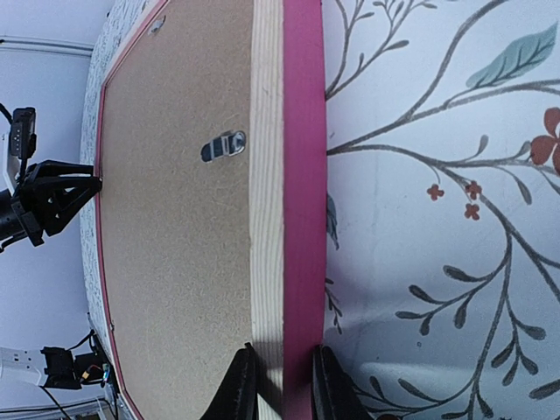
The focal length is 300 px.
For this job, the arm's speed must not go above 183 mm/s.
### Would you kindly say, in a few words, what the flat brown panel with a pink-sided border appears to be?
Back of a picture frame

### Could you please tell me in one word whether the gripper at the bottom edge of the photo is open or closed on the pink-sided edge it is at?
Closed

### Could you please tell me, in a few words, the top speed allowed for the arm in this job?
183 mm/s

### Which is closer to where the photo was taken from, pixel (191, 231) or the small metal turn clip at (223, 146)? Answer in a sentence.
The small metal turn clip at (223, 146) sits closer.

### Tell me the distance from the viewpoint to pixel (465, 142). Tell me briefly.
Estimated at 61 millimetres.

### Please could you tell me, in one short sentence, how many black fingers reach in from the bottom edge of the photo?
There are two black fingers.

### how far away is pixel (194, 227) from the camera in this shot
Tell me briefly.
Somewhere near 146 millimetres.

